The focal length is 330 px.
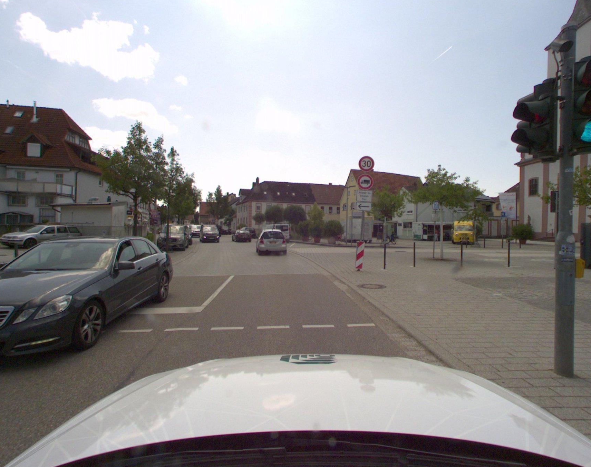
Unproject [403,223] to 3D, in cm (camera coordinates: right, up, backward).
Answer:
(1695, 150, -5197)

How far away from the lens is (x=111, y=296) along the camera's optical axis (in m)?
5.01

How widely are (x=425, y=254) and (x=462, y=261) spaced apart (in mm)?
4272

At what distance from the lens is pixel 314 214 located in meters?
59.8

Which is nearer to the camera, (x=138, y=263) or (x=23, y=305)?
(x=23, y=305)

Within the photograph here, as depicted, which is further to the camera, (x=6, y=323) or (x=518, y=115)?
(x=6, y=323)

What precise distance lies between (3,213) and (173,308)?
3395 cm

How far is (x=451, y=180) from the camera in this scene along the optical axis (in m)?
17.5

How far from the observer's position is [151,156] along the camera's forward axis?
15837 mm

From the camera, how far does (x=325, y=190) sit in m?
77.5

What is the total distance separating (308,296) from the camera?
7574 mm

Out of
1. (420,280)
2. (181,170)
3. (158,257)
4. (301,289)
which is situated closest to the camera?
(158,257)

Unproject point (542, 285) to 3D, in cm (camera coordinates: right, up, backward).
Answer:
(658, -137, -879)

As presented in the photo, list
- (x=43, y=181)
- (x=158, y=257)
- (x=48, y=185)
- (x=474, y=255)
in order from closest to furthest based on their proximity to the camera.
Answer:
(x=158, y=257), (x=474, y=255), (x=48, y=185), (x=43, y=181)

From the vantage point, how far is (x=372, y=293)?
7.80 meters

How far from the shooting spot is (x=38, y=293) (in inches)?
171

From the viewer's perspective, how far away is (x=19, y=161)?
3391 cm

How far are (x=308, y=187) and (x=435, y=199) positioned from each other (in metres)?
60.8

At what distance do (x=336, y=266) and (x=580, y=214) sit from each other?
40863 millimetres

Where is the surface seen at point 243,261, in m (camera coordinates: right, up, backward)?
(-2.64, -1.38, -17.12)

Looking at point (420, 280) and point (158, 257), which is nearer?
point (158, 257)

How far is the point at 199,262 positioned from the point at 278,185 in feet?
194

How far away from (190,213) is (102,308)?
84.1 ft
